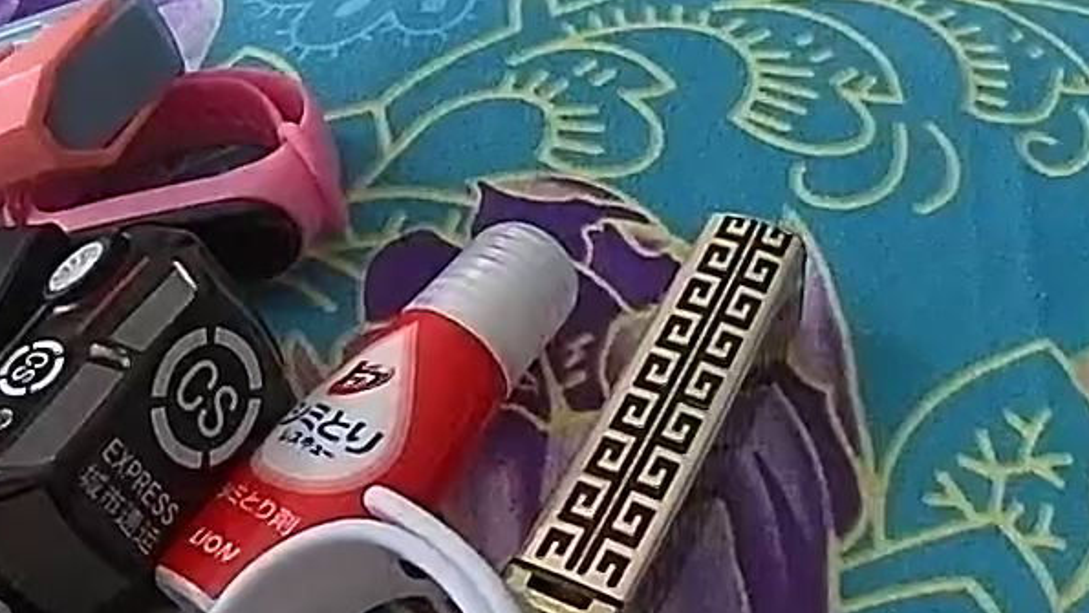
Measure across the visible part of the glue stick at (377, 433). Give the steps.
Physical span ≈ 2.3 cm
Edge pixels: (323, 381), (441, 495)
Span in the image = √((441 − 323)² + (495 − 381)²) = 164 px
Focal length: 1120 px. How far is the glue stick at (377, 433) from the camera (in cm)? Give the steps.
Distance from the camera = focal length × physical span / span in the image = 1120 × 2.3 / 164 = 15.7 cm
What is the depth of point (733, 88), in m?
0.196
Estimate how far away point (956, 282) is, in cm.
16.7
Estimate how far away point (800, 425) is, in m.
0.158
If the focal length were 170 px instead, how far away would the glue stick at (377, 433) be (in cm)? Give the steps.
Distance from the camera = focal length × physical span / span in the image = 170 × 2.3 / 164 = 2.4 cm
